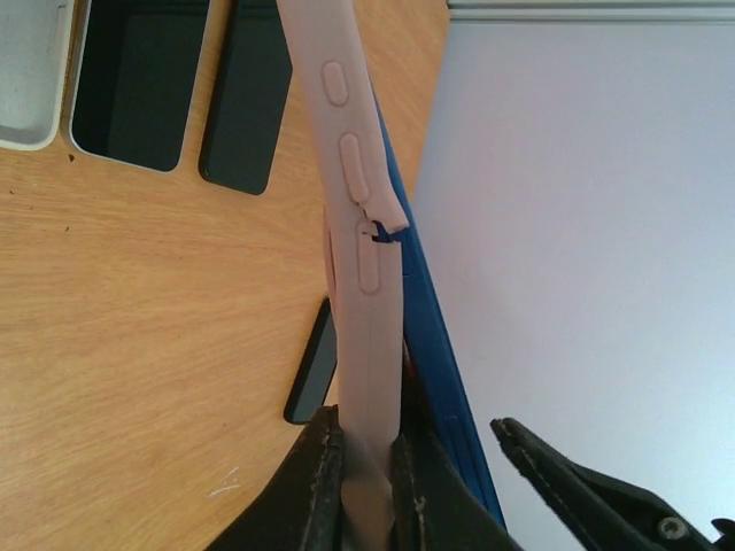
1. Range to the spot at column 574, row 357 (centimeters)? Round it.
69 centimeters
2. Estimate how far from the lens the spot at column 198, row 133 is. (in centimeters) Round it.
30 centimeters
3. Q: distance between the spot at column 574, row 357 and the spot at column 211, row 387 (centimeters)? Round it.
55 centimeters
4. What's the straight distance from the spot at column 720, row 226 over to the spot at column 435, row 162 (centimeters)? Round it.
41 centimeters
